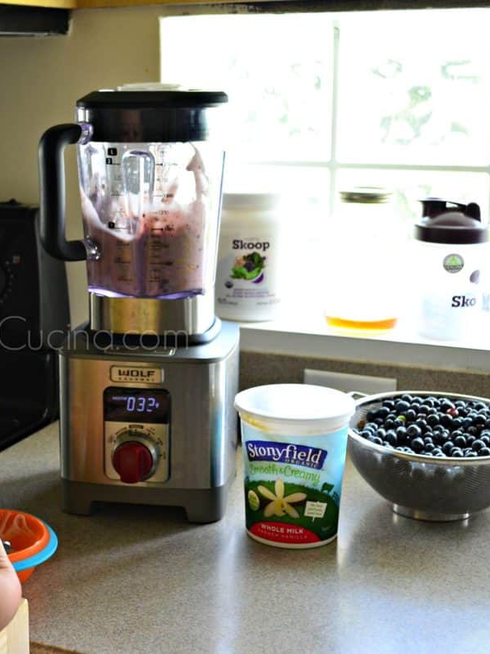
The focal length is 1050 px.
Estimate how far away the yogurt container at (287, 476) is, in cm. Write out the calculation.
Edges: (294, 384), (294, 548)
Real span ≈ 17.3 cm
Span in the image = 548 - 384 = 164 px
Depth = focal length * real span / span in the image = 1050 * 17.3 / 164 = 110.8 cm
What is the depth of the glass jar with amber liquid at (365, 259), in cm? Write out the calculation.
Edges: (361, 187), (361, 330)
Real span ≈ 20.0 cm
Span in the image = 330 - 187 = 143 px
Depth = focal length * real span / span in the image = 1050 * 20.0 / 143 = 146.9 cm
